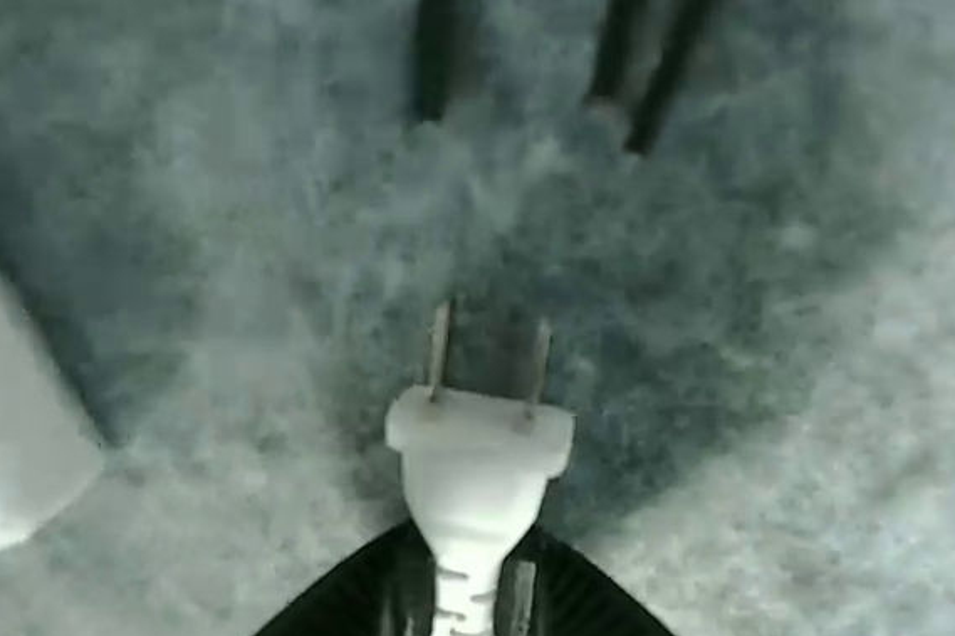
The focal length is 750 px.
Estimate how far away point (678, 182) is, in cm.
10.0
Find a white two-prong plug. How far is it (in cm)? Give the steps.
Position in the image: (474, 457)
Edges: (402, 456), (536, 518)
Apparent size = √((536 − 402)² + (518 − 456)²) = 148 px
Actual size ≈ 2.0 cm
Distance from the camera = focal length × actual size / apparent size = 750 × 2.0 / 148 = 10.1 cm
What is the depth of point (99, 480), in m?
0.114
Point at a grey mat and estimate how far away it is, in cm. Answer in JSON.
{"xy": [840, 490], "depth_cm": 11.6}
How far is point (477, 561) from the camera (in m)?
0.103
